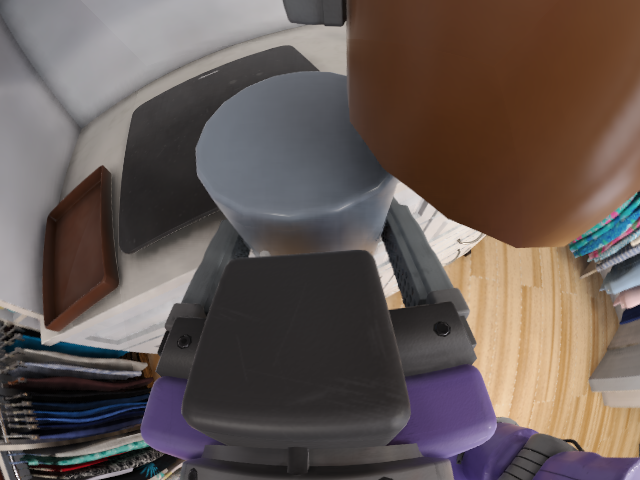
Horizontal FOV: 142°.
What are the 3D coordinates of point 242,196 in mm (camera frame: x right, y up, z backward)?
(-20, 11, -64)

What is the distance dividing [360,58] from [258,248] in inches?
2.80

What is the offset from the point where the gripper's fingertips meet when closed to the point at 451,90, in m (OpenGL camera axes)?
(0.018, -0.013, 0.144)

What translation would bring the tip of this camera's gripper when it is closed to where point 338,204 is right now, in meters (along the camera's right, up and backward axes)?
(0.008, -0.021, 0.105)

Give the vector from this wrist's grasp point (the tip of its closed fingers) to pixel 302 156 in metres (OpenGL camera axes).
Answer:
(-0.001, -0.007, 0.098)

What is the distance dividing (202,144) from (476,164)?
77 millimetres

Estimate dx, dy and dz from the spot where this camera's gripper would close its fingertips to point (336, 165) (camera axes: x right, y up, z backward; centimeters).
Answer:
(0.8, -1.0, 10.0)

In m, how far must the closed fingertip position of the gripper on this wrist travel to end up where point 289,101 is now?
0.089

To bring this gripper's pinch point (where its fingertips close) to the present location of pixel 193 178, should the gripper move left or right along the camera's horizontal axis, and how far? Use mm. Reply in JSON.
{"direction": "left", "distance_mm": 126}

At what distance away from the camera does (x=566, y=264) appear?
1.290 metres

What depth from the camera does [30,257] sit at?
20.2cm

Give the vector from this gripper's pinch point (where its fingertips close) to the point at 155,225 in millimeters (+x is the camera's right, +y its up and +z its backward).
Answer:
(-159, -15, -52)

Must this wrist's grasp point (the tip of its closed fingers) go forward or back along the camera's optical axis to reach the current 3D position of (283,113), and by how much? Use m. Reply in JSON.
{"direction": "back", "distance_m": 0.090}

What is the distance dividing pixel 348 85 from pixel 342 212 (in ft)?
0.098

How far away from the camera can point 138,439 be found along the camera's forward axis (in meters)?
0.652

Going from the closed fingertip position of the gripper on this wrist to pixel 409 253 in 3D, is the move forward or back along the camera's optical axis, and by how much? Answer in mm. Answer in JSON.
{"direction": "back", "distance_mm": 68}

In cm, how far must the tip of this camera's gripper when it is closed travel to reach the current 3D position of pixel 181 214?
14.0

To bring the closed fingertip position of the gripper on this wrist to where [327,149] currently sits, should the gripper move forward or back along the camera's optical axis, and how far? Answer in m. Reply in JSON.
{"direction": "back", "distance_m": 0.098}

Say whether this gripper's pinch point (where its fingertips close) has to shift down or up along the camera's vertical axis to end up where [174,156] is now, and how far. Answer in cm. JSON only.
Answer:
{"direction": "up", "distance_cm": 6.7}

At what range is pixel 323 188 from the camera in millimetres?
63
